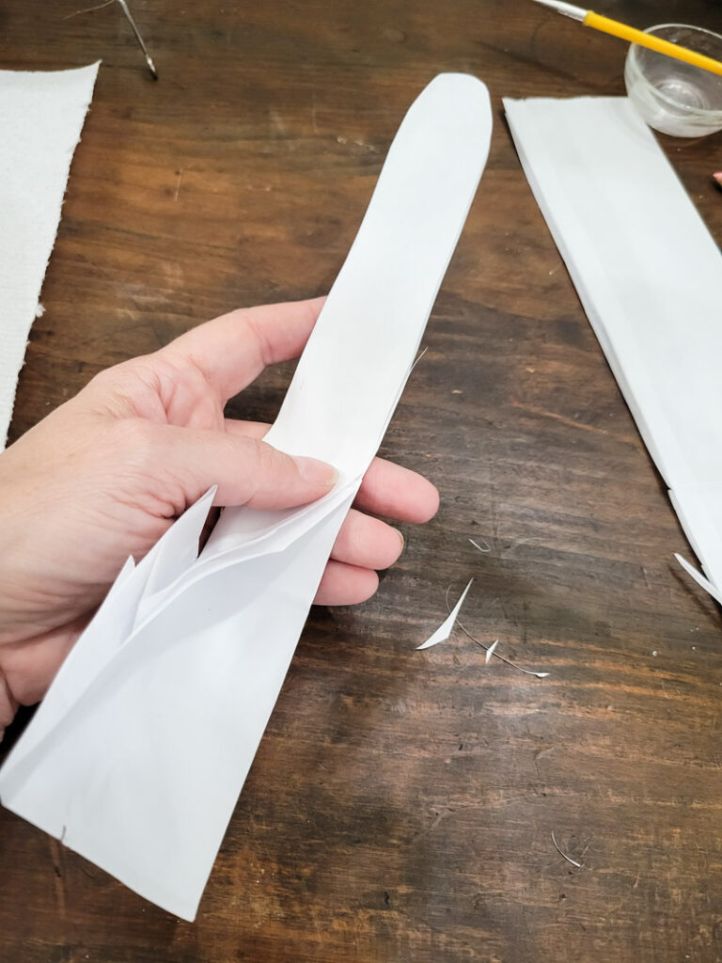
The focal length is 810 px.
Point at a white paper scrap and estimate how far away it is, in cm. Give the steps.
Pixel: (446, 623)
Endpoints: (416, 650), (473, 578)
Size in the image = √((473 - 416)² + (650 - 578)²) = 92 px
Real size ≈ 3.5 cm
Depth = focal length · real size / size in the image = 810 · 3.5 / 92 = 30.8 cm
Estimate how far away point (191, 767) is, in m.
0.265
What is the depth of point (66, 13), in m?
0.447
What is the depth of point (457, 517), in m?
0.336
